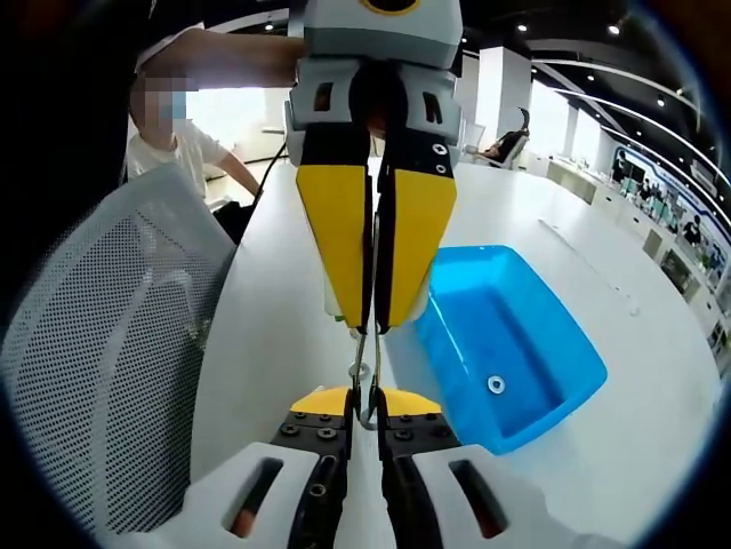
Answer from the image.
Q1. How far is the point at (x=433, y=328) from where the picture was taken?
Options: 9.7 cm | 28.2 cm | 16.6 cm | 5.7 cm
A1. 16.6 cm

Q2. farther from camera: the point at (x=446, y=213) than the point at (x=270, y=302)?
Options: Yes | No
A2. No

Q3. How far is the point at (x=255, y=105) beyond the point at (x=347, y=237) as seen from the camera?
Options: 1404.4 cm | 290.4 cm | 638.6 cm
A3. 290.4 cm

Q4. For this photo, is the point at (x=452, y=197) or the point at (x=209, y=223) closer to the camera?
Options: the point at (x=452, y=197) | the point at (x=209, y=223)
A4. the point at (x=452, y=197)

